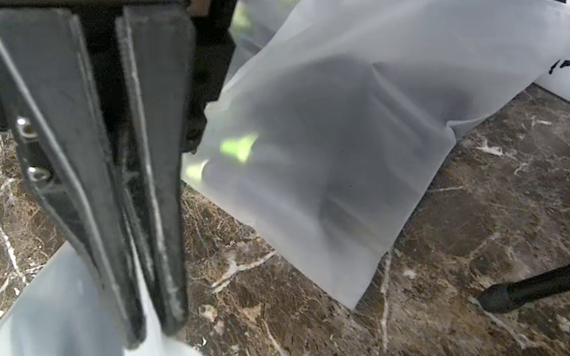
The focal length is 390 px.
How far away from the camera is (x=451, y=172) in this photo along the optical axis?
383mm

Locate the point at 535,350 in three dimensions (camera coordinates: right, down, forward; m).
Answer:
(0.163, 0.109, 0.296)

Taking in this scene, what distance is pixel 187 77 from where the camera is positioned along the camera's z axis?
0.103m

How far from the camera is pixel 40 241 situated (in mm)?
344

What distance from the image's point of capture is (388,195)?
317 millimetres

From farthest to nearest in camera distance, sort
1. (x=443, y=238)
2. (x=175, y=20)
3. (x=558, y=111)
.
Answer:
(x=558, y=111) → (x=443, y=238) → (x=175, y=20)

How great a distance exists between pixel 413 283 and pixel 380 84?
0.149 metres

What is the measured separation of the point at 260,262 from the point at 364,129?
0.436ft

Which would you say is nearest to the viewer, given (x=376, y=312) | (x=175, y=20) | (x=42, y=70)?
(x=42, y=70)

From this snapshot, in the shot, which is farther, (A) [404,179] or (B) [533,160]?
(B) [533,160]

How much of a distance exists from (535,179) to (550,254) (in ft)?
0.218

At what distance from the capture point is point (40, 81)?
0.264 ft

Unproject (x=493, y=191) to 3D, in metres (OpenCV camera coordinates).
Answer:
(0.168, 0.013, 0.370)

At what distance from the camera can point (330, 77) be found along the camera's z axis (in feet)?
1.157

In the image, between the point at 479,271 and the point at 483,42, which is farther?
the point at 483,42

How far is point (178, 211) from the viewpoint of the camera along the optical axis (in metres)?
0.090

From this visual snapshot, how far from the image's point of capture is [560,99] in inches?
17.19

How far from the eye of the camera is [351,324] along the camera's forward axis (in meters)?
0.303

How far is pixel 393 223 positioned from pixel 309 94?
0.122 meters

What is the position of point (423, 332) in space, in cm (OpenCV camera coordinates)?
(9.6, 10.5, 30.1)

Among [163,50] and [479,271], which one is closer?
[163,50]

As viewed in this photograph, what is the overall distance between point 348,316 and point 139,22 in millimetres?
262

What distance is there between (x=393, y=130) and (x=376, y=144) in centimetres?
1.9
